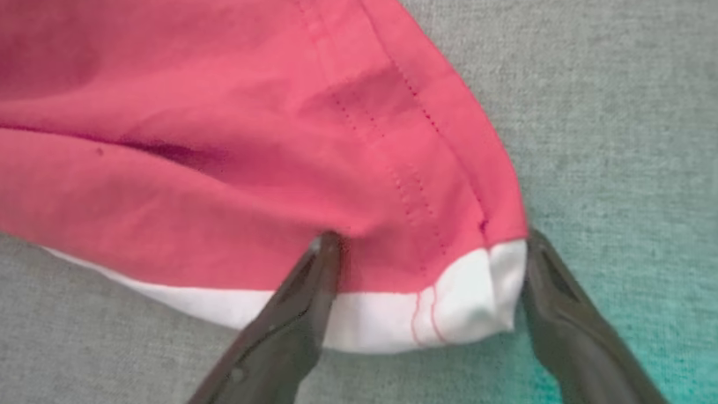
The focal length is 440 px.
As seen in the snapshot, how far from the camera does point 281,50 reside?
0.417 ft

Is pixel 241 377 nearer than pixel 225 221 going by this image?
Yes

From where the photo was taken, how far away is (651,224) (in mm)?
85

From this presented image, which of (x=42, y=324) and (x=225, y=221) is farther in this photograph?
(x=42, y=324)

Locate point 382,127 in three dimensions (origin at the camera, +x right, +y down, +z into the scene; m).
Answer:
(0.006, -0.019, 0.110)

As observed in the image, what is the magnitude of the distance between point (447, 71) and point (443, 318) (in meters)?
0.06

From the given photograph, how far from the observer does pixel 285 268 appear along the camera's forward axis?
0.11 metres

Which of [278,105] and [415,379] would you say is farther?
[278,105]

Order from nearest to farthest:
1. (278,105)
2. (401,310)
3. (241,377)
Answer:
1. (241,377)
2. (401,310)
3. (278,105)

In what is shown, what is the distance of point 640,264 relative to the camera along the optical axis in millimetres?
84

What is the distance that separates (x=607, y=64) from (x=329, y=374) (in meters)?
0.10

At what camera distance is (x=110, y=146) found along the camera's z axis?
0.12 metres

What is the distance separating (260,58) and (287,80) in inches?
0.54

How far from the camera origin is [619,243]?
3.40 inches

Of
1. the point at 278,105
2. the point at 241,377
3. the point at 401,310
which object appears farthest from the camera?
the point at 278,105

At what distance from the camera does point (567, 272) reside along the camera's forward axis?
0.08m

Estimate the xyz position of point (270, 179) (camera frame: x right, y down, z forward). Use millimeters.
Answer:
(-22, -6, 113)

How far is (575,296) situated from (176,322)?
97mm

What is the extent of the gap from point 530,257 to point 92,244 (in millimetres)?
106

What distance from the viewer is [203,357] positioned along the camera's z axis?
0.11m

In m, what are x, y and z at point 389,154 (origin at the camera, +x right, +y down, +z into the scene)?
(0.008, -0.012, 0.106)

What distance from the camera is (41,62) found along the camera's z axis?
0.14 meters
